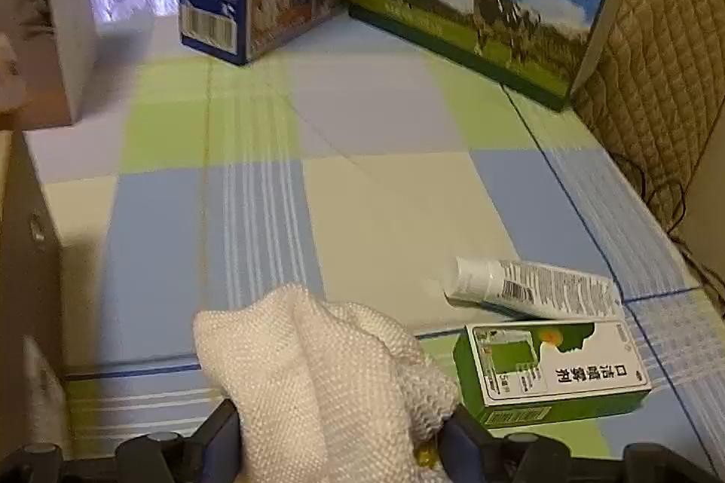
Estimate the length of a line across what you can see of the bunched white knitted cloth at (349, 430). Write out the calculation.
Real span: about 5.1 cm
Opposite edges: (244, 464), (461, 396)
Span in pixels = sqrt((461 - 244)^2 + (464 - 396)^2) = 227 px
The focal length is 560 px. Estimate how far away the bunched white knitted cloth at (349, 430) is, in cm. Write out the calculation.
Depth = focal length * real span / span in pixels = 560 * 5.1 / 227 = 12.6 cm
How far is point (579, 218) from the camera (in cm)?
41.8
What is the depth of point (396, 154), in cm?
43.9
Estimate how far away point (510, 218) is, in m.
0.41
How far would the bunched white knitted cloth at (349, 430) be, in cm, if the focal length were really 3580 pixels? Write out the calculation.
Depth = focal length * real span / span in pixels = 3580 * 5.1 / 227 = 80.4 cm
